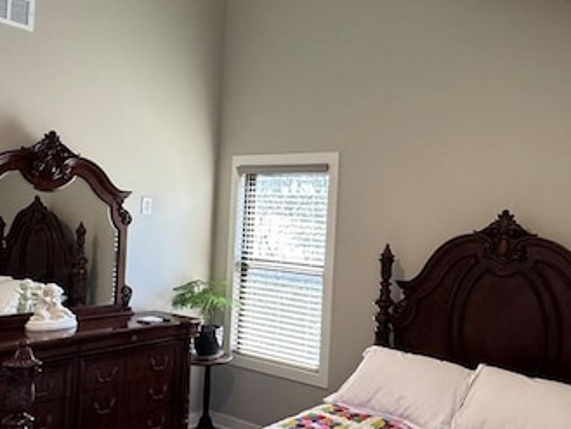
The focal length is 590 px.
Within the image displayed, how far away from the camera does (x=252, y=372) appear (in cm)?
429

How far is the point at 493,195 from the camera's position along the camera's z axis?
3116mm

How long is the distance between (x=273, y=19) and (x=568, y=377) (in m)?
3.01

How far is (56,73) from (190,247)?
4.82 ft

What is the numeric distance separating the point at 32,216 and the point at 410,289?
85.7 inches

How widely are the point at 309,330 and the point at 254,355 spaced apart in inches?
21.7

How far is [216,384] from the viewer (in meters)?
4.49

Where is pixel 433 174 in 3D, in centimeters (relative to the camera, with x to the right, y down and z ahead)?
(87, -23, 336)

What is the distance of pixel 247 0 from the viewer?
439 centimetres

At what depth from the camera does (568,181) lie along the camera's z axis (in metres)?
2.86

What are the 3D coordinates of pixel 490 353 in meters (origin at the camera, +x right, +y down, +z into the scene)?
(1.08, 0.73, 2.98)

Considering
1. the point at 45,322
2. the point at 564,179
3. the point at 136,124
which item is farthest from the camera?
the point at 136,124

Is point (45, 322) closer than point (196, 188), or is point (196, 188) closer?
point (45, 322)

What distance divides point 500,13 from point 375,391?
83.9 inches

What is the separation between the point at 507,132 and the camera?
10.1 feet

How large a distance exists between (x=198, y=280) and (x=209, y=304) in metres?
0.42

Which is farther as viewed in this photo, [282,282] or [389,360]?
[282,282]

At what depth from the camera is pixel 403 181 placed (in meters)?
3.49

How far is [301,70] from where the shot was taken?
403 cm

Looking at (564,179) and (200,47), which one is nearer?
(564,179)

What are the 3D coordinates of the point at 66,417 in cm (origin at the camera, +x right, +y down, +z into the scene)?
(-114, 108, 328)

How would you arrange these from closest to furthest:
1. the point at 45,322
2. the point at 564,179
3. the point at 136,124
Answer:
the point at 564,179 < the point at 45,322 < the point at 136,124

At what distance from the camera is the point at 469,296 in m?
3.07
